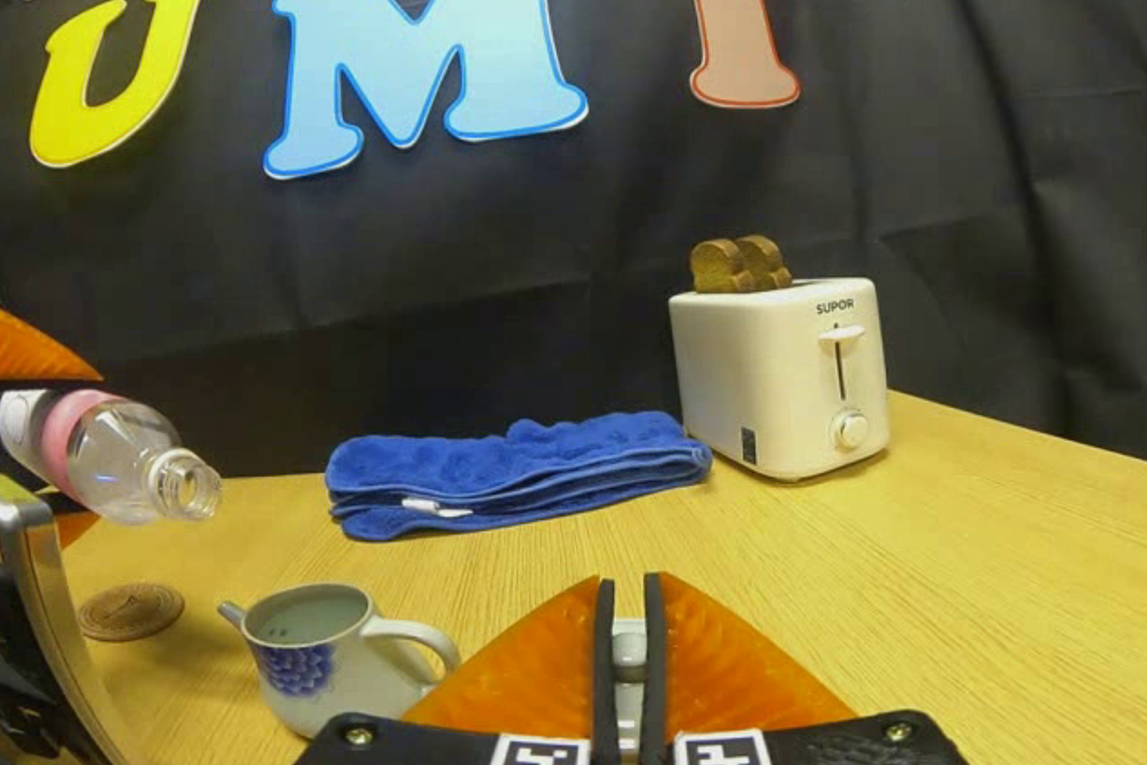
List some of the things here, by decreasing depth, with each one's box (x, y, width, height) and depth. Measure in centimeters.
- blue towel: [324, 412, 388, 130]; 42.8 cm
- white toaster: [669, 277, 221, 203]; 40.7 cm
- white ceramic cup: [217, 582, 243, 156]; 15.3 cm

